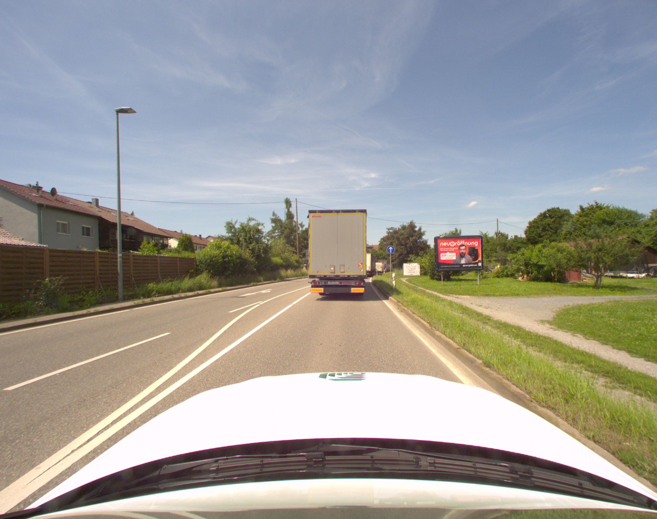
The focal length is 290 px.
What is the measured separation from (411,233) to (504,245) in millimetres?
24505

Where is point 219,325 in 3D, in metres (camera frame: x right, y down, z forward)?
(-2.82, 1.71, 7.55)

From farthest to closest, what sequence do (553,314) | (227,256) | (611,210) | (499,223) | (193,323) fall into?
(499,223), (611,210), (227,256), (553,314), (193,323)

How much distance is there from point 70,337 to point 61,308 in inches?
170

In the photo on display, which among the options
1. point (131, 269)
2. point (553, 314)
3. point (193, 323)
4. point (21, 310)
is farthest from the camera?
point (131, 269)

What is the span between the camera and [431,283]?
26.5 m

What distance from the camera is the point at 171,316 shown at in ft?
29.6

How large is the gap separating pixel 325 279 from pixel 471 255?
49.2 feet

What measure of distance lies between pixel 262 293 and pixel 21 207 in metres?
27.9

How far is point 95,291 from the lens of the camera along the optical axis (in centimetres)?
1152

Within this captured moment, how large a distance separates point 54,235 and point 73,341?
31.6 meters

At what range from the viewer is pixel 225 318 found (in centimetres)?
861

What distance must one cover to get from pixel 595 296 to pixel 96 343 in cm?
2264

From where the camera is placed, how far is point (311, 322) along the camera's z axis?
7.74m

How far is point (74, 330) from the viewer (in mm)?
7184

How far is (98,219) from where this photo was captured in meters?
33.9

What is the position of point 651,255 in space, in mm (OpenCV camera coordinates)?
(37021, -410, 31560)

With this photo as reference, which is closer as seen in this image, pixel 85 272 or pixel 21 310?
pixel 21 310

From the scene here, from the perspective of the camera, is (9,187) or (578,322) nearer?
(578,322)

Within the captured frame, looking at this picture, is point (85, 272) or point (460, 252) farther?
point (460, 252)

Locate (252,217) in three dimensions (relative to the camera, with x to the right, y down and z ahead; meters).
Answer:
(-7.75, -4.26, 29.87)

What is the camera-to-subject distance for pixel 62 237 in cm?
2984

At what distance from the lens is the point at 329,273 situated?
495 inches
